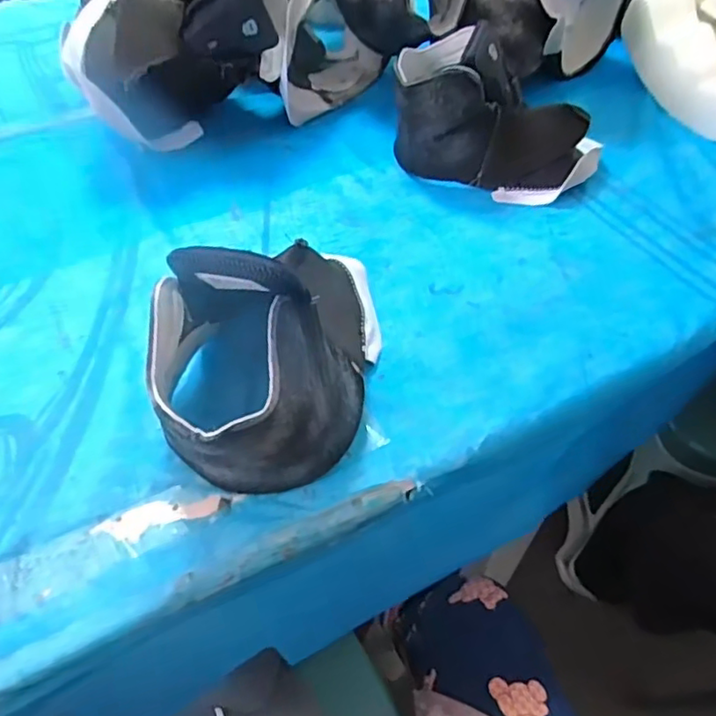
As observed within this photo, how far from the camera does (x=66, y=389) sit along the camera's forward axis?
0.569 m

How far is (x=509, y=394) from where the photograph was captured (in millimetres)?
563

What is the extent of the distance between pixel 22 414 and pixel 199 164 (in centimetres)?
40.4

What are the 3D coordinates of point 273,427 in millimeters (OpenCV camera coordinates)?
(-58, 48, 422)

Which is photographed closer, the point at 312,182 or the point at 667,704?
the point at 312,182

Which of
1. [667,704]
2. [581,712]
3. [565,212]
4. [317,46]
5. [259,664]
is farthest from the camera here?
[581,712]

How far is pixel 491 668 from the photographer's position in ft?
2.017

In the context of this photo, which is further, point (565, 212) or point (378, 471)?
point (565, 212)

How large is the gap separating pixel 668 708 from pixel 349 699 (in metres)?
0.735

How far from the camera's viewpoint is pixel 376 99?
0.906 meters

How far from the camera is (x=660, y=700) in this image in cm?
115.8

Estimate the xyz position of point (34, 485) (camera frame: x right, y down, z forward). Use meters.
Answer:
(-0.266, 0.105, 0.502)

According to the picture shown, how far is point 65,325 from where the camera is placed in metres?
0.619

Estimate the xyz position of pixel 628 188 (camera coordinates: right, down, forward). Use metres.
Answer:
(0.343, -0.215, 0.776)

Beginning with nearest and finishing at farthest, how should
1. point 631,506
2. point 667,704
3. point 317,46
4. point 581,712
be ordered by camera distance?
point 631,506 → point 317,46 → point 667,704 → point 581,712

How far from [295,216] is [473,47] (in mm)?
278

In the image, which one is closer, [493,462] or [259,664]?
[259,664]

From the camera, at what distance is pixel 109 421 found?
0.540 metres

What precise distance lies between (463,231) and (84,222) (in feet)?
1.487

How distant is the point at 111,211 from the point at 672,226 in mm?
675

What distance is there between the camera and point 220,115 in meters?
0.880

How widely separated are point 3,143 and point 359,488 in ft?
2.402

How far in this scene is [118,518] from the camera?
0.481 m
